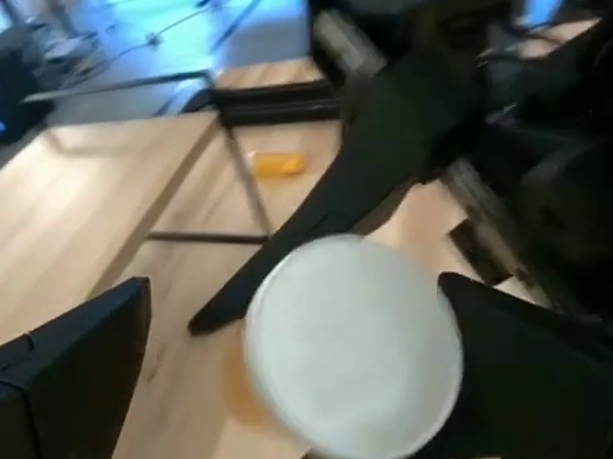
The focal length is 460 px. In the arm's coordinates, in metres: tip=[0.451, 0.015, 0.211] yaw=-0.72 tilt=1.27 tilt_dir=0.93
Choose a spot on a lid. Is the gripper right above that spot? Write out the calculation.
Lid: pixel (356, 346)
Where the gripper would land: (337, 433)
Gap right in the image ≈ 0.012 m
Gap up in the image ≈ -0.020 m (as if seen from straight overhead; perspective puts the point's pixel above the landing spot)
Image right, in the arm's axes = (cos(yaw), sin(yaw)) = (cos(-0.72), sin(-0.72)) = (0.752, -0.659)
Image up, in the arm's axes = (-sin(yaw), cos(yaw)) = (0.659, 0.752)
Move = gap right × image right + gap up × image up = 0.012 × (0.752, -0.659) + (-0.020) × (0.659, 0.752) = (-0.004, -0.023) m
Target = tip + move = (0.451, 0.015) + (-0.004, -0.023) = (0.447, -0.008) m
Distance to move = √((-0.004)² + (-0.023)²) = 0.023 m
Lined up (within 0.02 m)? 0.023 ≥ 0.02, so no
